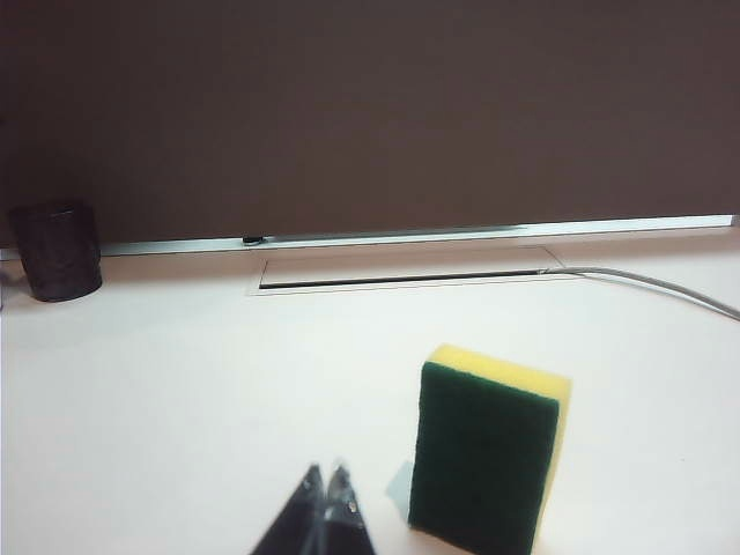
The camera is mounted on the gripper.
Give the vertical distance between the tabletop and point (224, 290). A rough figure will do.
0 cm
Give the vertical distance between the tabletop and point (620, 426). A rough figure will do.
0 cm
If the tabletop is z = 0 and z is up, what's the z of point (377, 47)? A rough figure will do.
26 cm
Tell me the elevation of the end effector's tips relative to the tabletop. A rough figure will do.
18 cm
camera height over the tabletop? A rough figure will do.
25 cm
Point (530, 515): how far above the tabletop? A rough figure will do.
3 cm
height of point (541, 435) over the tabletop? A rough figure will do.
8 cm
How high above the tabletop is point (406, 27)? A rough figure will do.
28 cm
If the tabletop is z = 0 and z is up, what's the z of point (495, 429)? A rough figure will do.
8 cm
